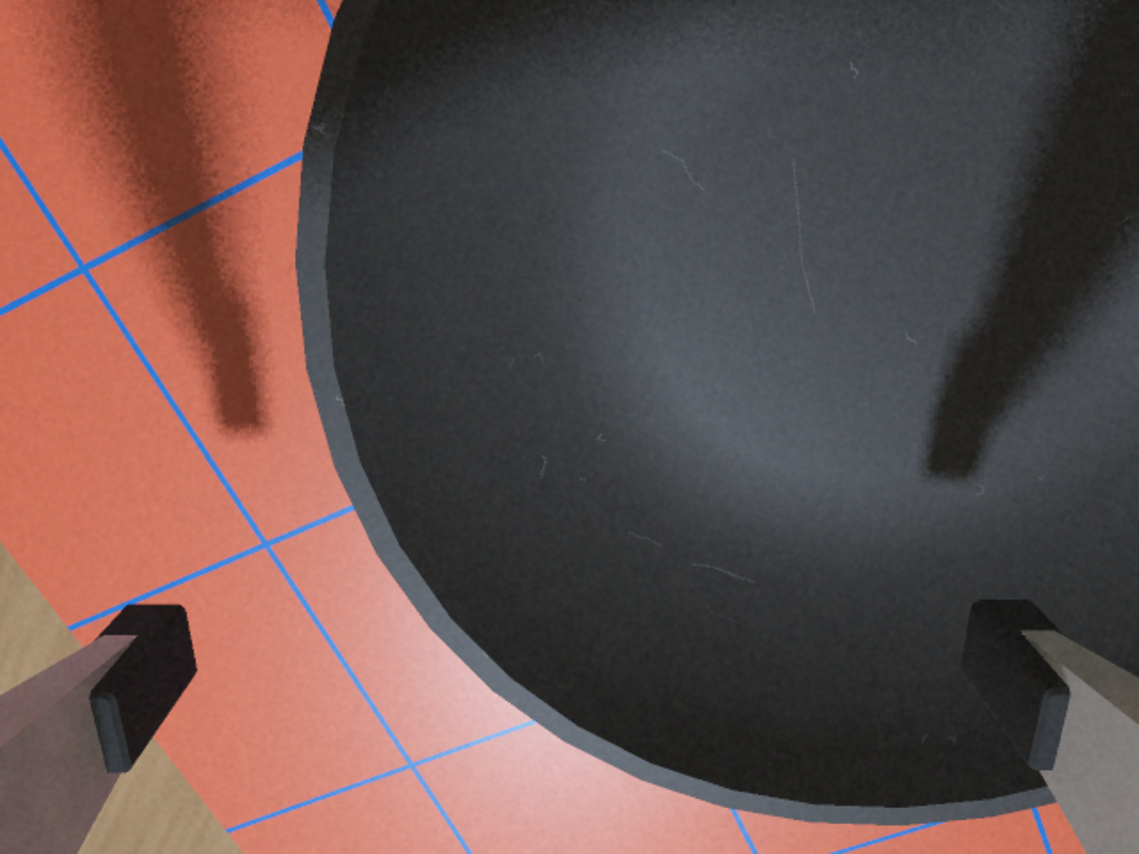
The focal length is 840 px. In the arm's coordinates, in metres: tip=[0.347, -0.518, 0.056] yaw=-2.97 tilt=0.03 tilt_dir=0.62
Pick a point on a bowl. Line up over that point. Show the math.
Bowl: at (737, 367)
Where the gripper would land: (579, 581)
Gap right in the image: about 0.021 m
Gap up in the image: about 0.027 m
Image right, in the arm's axes = (cos(yaw), sin(yaw)) = (cos(-2.97), sin(-2.97)) = (-0.985, -0.171)
Image up, in the arm's axes = (-sin(yaw), cos(yaw)) = (0.171, -0.985)
Move = gap right * image right + gap up * image up = 0.021 * (-0.985, -0.171) + 0.027 * (0.171, -0.985) = (-0.016, -0.030) m
Goal = tip + move = (0.347, -0.518) + (-0.016, -0.030) = (0.331, -0.548) m
Distance to move = sqrt((-0.016)^2 + (-0.030)^2) = 0.034 m
Lined up already (within 0.02 m)? 0.034 >= 0.02, so no
